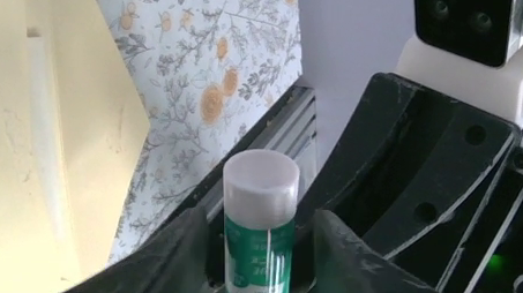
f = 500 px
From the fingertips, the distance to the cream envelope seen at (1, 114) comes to 194 mm.
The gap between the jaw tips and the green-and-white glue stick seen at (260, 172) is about 22 mm.
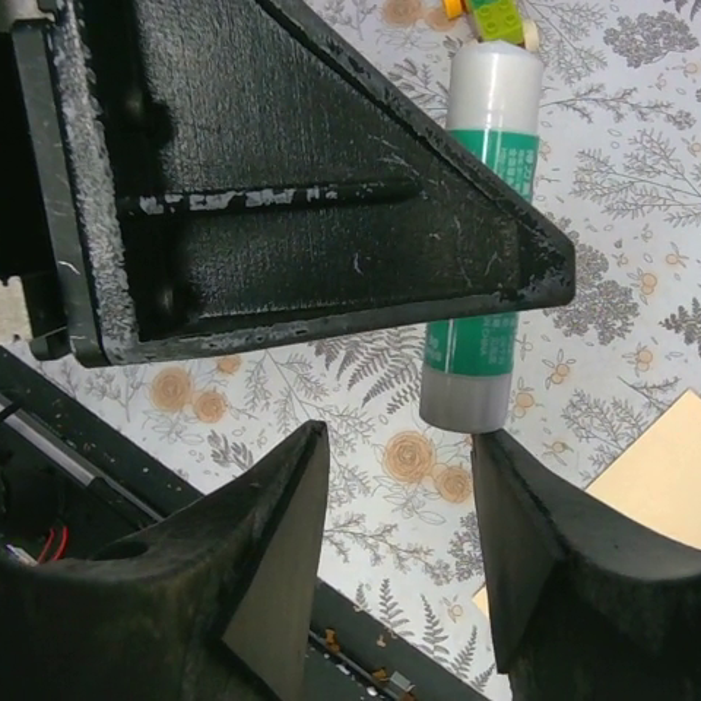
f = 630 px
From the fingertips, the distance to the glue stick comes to 81 mm.
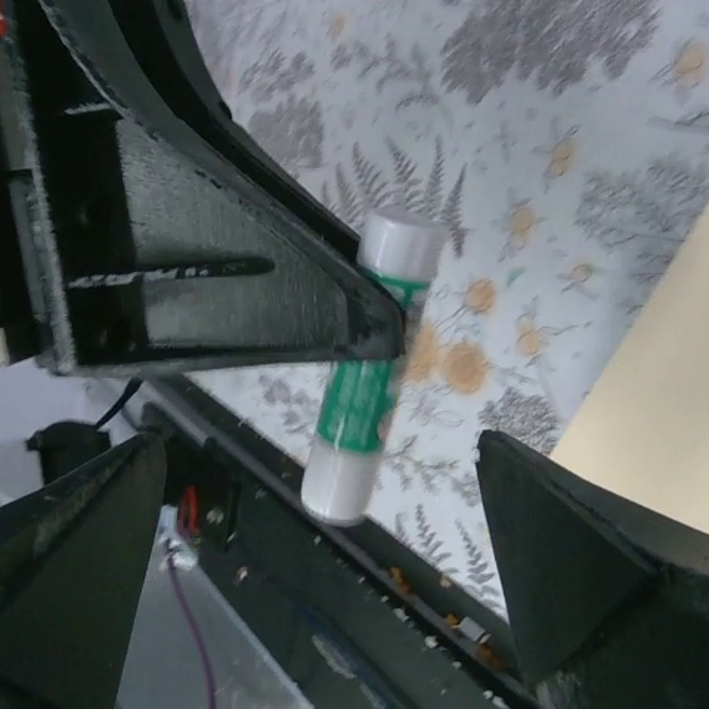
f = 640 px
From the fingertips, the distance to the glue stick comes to 49 mm.
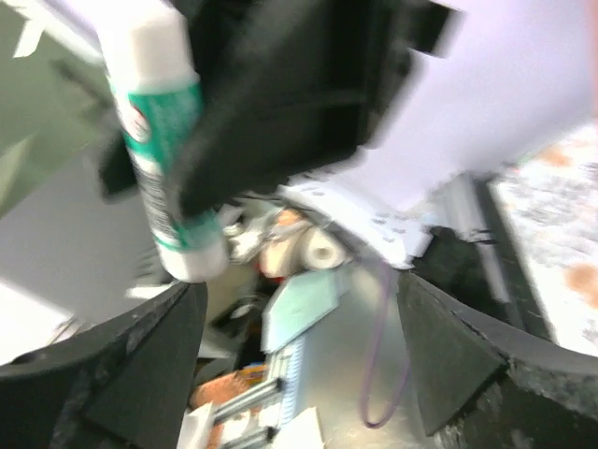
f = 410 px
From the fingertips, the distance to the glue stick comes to 95 mm.
